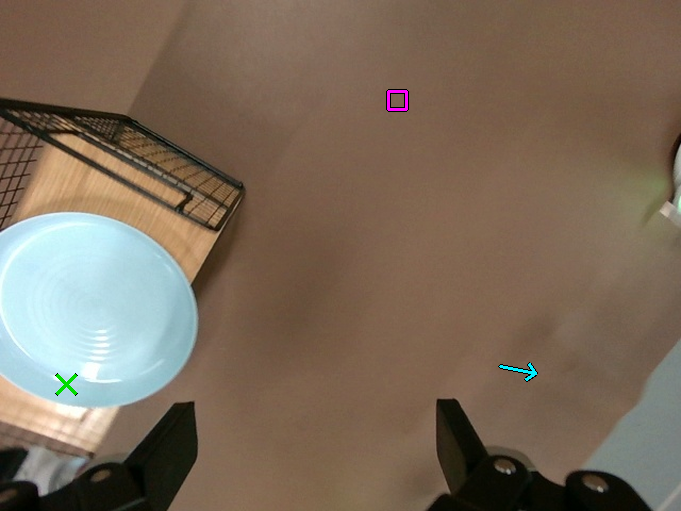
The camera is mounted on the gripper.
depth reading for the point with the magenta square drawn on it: 51.1 cm
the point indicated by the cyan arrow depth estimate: 67.0 cm
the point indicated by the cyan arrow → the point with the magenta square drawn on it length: 48.5 cm
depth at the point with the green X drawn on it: 38.8 cm
